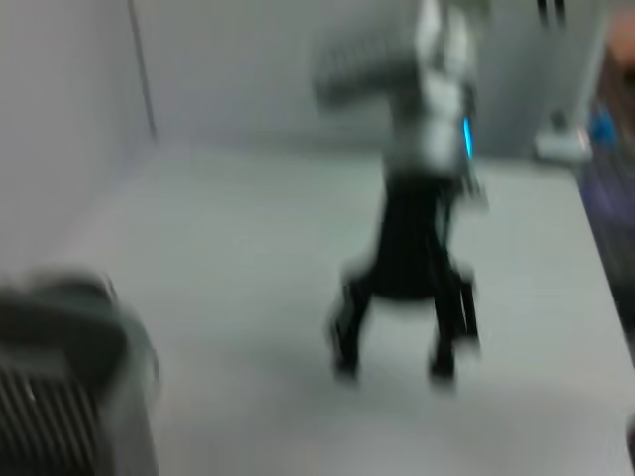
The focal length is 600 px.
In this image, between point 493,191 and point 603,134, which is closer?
point 493,191

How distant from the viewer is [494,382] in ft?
1.71

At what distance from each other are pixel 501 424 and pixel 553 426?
41 millimetres

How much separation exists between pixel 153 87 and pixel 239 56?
5.27 inches

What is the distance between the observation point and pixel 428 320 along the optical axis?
583 mm

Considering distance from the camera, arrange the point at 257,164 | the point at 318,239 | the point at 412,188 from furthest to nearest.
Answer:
the point at 257,164 → the point at 318,239 → the point at 412,188

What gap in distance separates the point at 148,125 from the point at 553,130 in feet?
1.85

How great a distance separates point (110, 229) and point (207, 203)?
0.12 meters

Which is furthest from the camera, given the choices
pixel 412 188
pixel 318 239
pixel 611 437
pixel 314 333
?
pixel 318 239

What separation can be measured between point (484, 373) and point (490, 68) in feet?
1.43

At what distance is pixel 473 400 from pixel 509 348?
7.4 centimetres

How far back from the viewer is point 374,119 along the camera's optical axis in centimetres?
83.4

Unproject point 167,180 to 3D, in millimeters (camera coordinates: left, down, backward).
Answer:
(187, -80, -790)

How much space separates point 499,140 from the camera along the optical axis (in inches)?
33.53

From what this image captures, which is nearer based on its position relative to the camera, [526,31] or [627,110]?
[526,31]

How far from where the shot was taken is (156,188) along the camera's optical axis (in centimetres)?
77.4

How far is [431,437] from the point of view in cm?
47.8

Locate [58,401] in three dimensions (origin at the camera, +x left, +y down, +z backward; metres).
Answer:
(0.159, 0.101, -0.385)

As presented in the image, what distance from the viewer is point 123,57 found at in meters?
0.77

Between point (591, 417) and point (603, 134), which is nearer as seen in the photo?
point (591, 417)

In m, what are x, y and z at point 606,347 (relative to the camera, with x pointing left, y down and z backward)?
(-0.270, 0.096, -0.557)

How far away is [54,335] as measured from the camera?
0.34m

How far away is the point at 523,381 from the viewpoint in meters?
0.52
